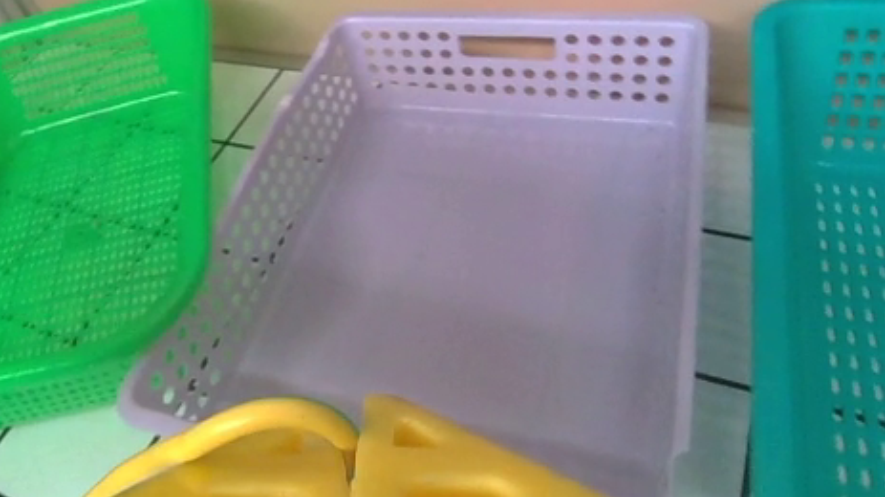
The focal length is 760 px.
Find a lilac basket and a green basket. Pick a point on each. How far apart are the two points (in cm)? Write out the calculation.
Lilac basket: at (459, 228), depth ≈ 49.7 cm
Green basket: at (18, 228), depth ≈ 59.9 cm
Difference in the image plane ≈ 33.4 cm
Depth difference = 59.9 - 49.7 = 10.2 cm
Total distance = √(difference in the image plane² + depth difference²) = √(33.4² + 10.2²) = 34.9 cm
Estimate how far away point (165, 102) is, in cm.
67.5
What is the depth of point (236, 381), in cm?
45.1
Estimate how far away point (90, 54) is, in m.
0.66
